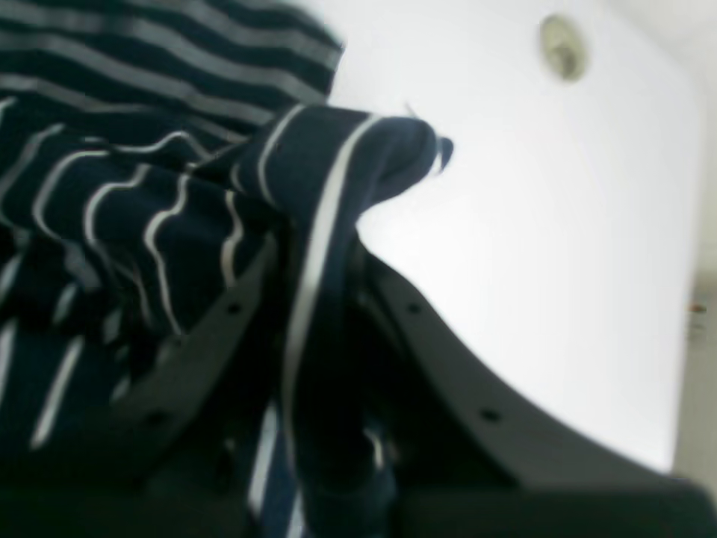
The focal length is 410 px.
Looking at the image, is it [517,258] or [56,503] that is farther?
[517,258]

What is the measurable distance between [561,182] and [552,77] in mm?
100

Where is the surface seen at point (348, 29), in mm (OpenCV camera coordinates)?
(-8, -175, 300)

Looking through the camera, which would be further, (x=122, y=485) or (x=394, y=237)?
(x=394, y=237)

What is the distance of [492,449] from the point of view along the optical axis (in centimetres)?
5.4

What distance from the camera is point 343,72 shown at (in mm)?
291

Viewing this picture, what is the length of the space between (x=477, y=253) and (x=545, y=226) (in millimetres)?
78

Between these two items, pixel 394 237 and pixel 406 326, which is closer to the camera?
pixel 406 326

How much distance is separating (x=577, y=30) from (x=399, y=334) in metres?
0.466

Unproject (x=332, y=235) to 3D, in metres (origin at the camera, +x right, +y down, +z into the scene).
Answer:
(-0.007, -0.008, 0.101)

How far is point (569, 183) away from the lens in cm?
38.3

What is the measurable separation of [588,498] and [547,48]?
446 millimetres

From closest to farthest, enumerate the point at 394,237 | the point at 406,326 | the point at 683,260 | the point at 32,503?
the point at 32,503 < the point at 406,326 < the point at 394,237 < the point at 683,260

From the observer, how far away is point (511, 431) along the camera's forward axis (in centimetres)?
5.7

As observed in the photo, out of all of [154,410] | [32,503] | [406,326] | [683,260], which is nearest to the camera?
[32,503]

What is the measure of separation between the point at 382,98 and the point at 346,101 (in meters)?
0.031

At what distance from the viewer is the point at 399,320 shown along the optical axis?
0.081 meters

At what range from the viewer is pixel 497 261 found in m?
0.338

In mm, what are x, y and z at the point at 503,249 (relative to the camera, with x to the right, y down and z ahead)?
(116, -15, 342)

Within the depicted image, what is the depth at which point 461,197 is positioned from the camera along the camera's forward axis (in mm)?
328

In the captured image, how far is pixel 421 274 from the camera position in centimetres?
30.8

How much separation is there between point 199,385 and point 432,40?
348mm

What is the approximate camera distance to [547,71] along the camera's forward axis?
39.0 centimetres
